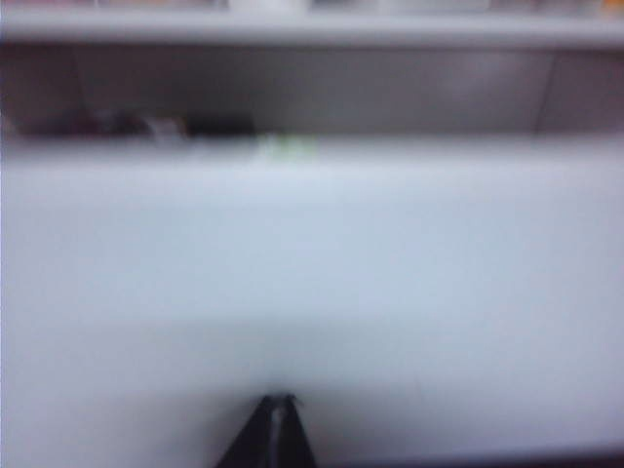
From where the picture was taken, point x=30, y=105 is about 0.35 metres away.
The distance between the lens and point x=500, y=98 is 0.41 metres.
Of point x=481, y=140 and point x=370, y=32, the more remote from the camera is point x=481, y=140.
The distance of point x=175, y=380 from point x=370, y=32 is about 0.26 metres.
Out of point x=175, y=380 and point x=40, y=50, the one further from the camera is point x=40, y=50.
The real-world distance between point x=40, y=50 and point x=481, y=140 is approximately 0.38 metres.
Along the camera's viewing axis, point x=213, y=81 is 0.39 metres out.
